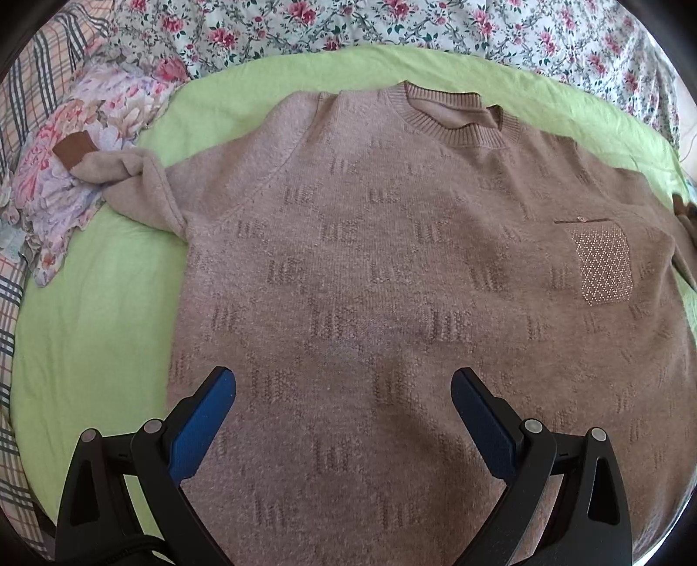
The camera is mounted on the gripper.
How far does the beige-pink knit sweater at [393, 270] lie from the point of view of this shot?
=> 0.166 m
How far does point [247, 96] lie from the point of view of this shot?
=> 0.285 m
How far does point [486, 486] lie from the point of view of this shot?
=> 0.097 m
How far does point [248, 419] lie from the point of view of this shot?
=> 0.129 m
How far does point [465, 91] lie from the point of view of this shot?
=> 0.261 m
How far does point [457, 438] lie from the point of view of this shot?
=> 0.114 m
